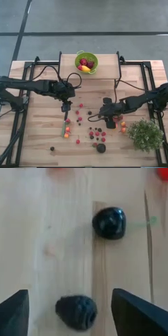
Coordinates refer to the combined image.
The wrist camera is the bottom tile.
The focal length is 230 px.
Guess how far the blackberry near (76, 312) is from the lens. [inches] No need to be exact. 6in
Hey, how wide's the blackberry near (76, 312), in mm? 26mm
